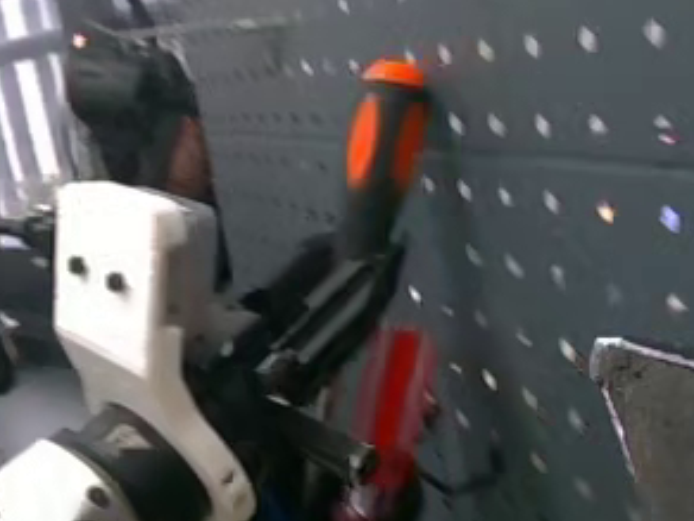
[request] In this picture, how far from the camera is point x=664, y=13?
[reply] I'd estimate 26.1 centimeters.
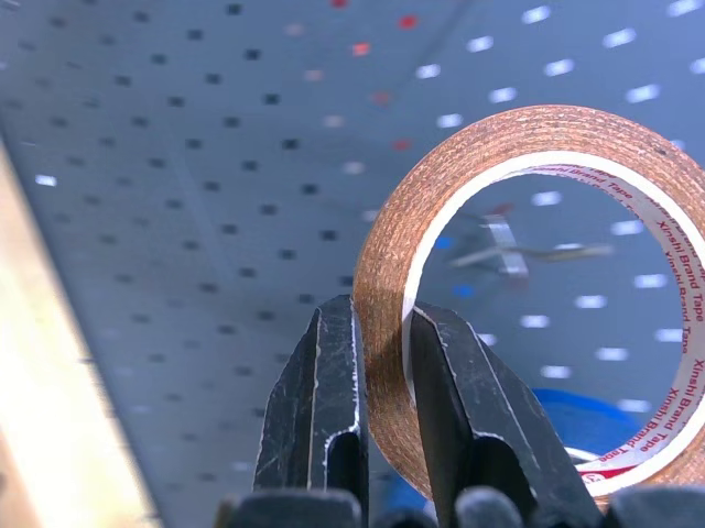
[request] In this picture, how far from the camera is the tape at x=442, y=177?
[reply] I'd estimate 10.0 centimeters.
